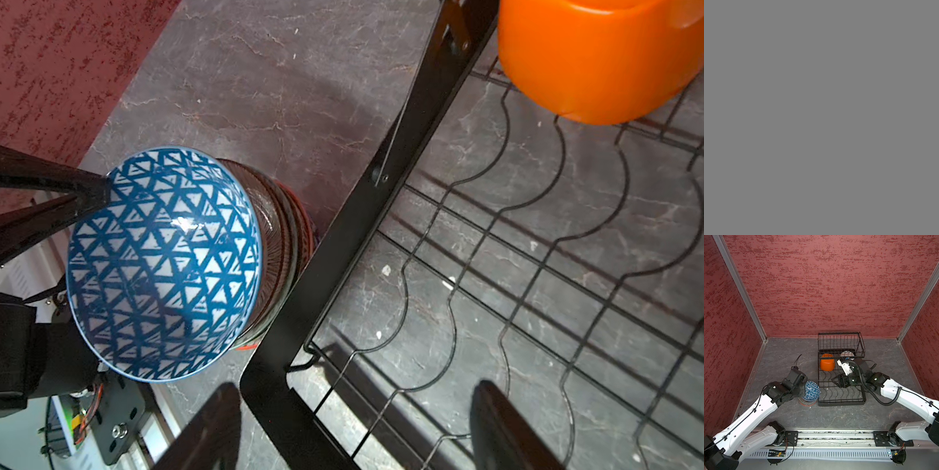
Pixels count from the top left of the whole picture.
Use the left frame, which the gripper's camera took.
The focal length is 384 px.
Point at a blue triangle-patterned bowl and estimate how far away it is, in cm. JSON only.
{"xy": [163, 264], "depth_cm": 24.7}
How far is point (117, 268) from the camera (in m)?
0.233
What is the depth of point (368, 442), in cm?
25.6
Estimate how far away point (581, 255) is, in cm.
21.8
